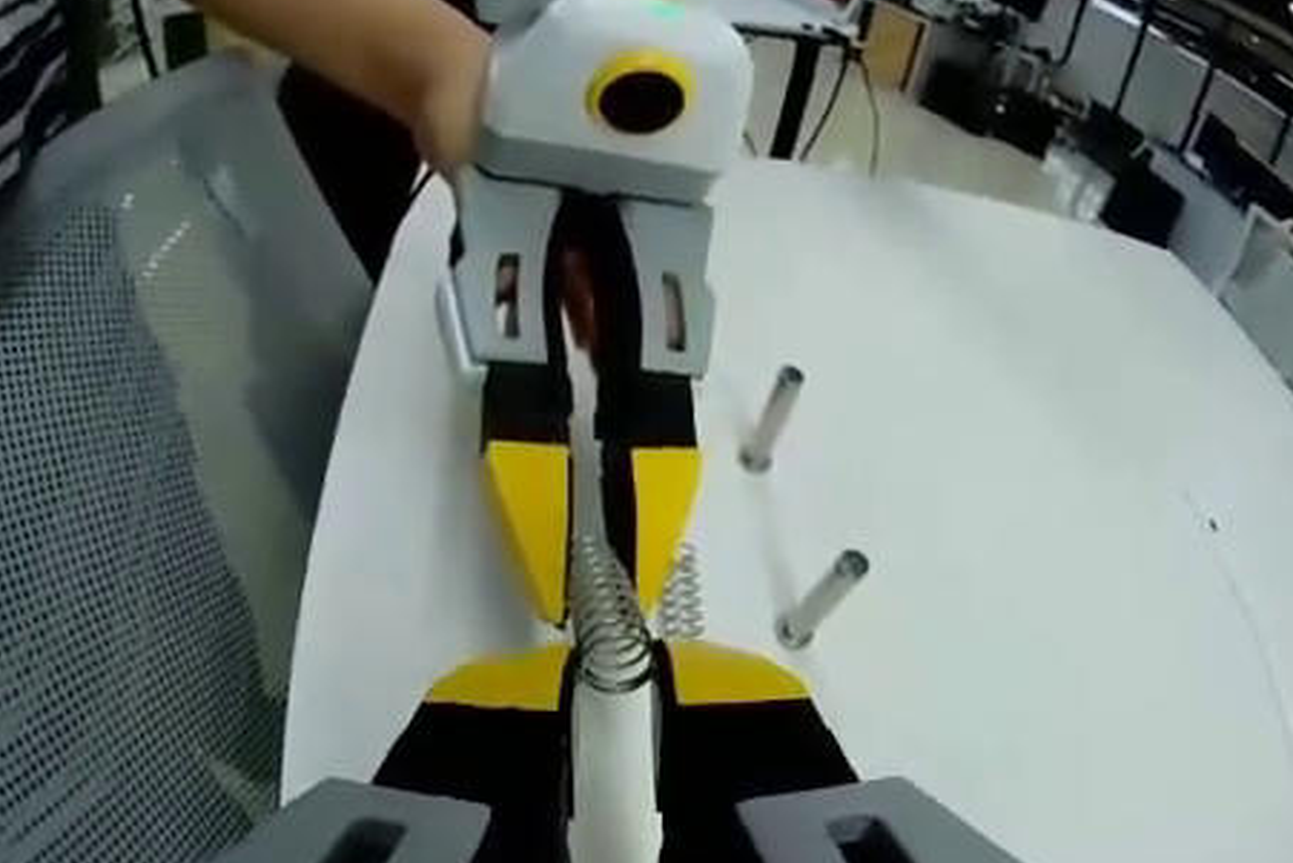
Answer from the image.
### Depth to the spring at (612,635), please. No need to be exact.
5 inches.

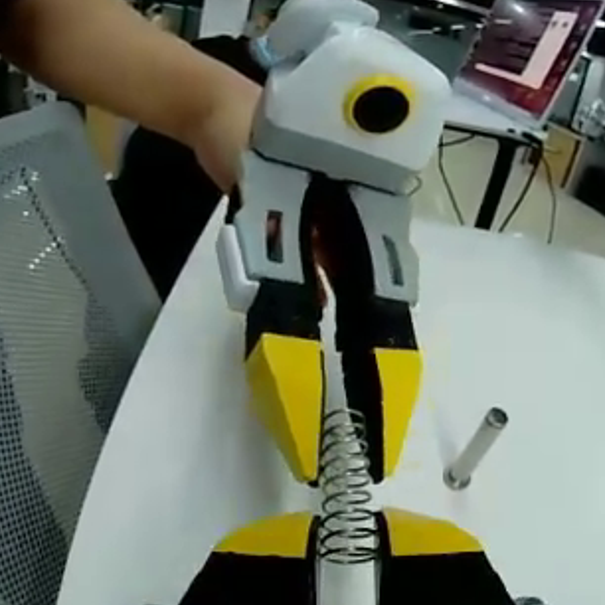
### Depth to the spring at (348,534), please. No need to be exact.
5 inches.

